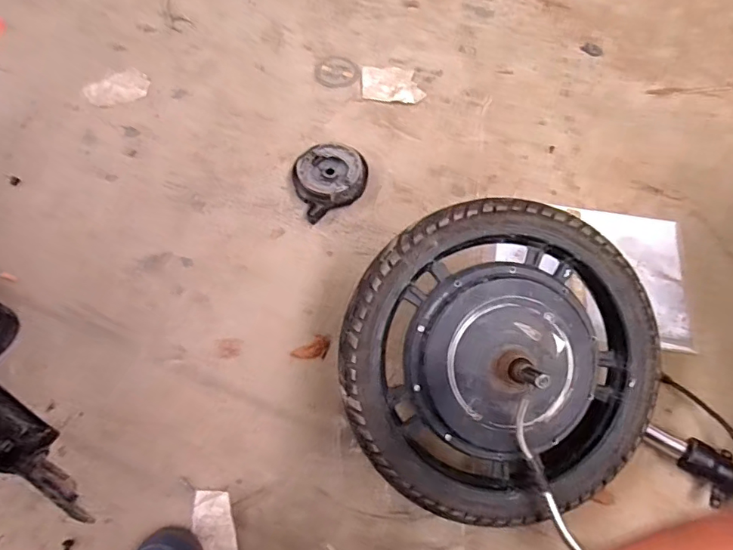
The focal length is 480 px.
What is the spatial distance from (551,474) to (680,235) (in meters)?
0.476

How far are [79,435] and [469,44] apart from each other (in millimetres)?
998

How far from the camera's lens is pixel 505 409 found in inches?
21.58

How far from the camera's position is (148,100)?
952 mm

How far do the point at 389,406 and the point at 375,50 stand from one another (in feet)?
2.526

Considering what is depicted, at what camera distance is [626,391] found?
0.575m

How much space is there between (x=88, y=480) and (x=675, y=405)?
2.605ft

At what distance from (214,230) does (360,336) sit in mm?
371

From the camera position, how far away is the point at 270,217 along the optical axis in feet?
2.674

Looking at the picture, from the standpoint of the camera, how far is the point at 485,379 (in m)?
0.549

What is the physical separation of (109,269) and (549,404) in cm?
66.7

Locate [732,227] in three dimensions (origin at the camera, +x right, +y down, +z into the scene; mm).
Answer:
(616, -79, 793)

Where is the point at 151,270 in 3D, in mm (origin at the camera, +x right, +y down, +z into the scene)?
(-339, -8, 771)

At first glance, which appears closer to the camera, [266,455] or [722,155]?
[266,455]

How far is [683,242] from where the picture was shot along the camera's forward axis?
785mm

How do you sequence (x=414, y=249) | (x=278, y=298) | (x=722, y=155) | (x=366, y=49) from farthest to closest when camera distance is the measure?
(x=366, y=49) → (x=722, y=155) → (x=278, y=298) → (x=414, y=249)

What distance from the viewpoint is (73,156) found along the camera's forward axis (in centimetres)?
86.5

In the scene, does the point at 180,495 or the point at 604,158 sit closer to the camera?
the point at 180,495

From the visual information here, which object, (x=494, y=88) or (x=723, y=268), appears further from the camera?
(x=494, y=88)

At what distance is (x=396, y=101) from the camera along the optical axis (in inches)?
36.98

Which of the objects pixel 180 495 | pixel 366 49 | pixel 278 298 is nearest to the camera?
pixel 180 495

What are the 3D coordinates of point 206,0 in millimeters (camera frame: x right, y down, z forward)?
(-370, -638, 1123)

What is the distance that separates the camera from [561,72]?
98.5cm
